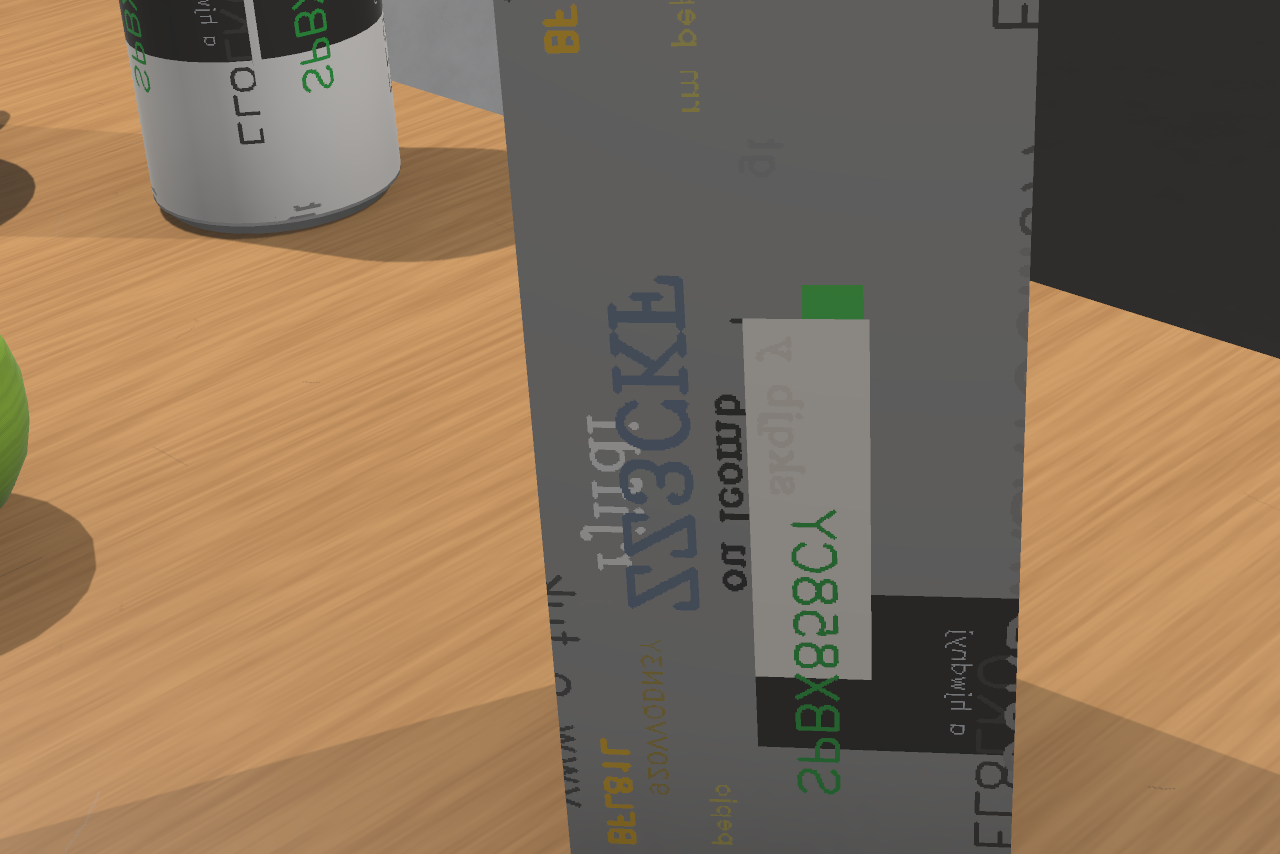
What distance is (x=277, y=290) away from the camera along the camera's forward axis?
1.896ft

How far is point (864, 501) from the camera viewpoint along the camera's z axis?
0.308m

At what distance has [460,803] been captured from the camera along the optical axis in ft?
1.237

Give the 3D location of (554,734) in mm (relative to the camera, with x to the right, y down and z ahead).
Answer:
(-16, 57, 394)

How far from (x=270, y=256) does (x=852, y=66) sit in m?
0.348

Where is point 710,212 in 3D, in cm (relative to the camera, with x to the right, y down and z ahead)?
(1.0, -2.9, 28.9)

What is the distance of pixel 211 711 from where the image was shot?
40.6 cm

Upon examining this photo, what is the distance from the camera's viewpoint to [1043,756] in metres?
0.380

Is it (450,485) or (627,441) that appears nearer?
(627,441)

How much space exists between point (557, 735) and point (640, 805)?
0.183 feet

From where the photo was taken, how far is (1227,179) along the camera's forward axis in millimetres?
2599

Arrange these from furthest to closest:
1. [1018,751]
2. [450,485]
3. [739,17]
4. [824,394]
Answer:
[450,485], [1018,751], [824,394], [739,17]

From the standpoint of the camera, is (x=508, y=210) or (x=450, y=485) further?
(x=508, y=210)

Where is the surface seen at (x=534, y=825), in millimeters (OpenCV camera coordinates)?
(-18, 69, 371)

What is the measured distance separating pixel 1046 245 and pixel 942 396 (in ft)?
7.250

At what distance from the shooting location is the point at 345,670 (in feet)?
1.364

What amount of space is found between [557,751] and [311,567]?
0.286 feet

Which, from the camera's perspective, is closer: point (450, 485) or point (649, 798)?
point (649, 798)

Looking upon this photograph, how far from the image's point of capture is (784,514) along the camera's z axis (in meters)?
0.310

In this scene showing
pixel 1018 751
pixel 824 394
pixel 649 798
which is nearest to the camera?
pixel 824 394

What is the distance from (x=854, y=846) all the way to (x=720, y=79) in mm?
128

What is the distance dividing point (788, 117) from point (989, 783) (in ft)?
0.368

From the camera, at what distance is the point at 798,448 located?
30.5 cm
